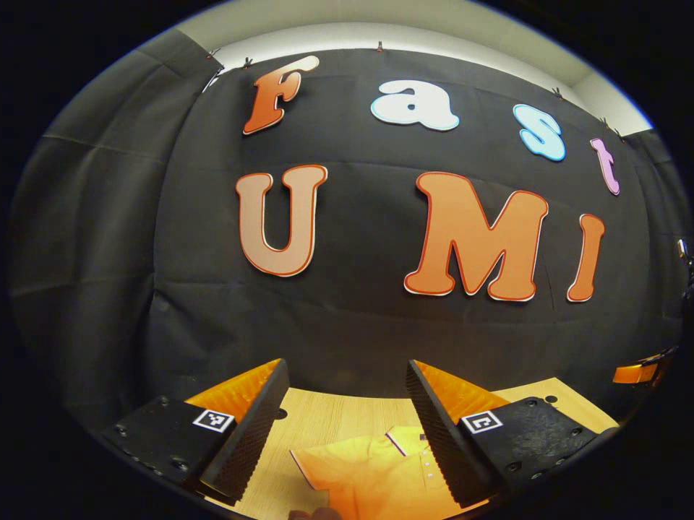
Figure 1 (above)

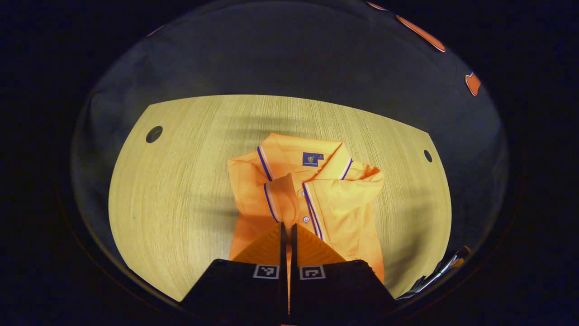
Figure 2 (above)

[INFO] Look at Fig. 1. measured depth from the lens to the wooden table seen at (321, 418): 466 mm
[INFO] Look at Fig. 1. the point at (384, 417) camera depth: 475 mm
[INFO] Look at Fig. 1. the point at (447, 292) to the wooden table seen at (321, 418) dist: 492 mm
